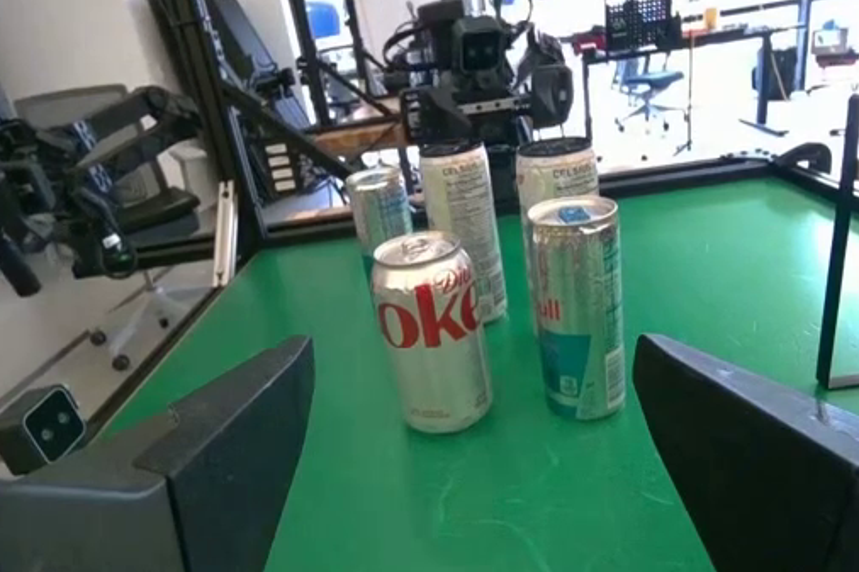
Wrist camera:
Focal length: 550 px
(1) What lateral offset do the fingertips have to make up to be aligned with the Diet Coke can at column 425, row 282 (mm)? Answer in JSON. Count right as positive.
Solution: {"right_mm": -17}
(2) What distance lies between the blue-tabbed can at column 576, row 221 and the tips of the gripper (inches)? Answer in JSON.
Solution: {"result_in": 8.8}
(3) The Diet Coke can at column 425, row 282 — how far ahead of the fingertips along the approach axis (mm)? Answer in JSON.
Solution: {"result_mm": 209}
